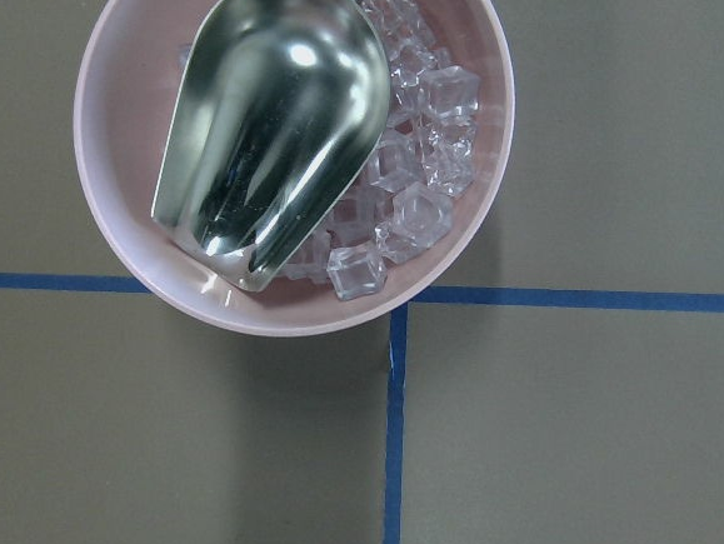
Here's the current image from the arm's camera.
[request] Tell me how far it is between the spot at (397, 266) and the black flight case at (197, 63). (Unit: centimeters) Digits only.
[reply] Not in this picture.
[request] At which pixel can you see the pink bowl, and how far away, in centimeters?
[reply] (126, 214), 28.3cm
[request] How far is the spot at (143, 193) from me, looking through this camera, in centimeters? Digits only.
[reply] 29.9
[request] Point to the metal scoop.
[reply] (280, 109)
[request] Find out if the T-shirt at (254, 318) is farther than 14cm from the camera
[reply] Not visible.
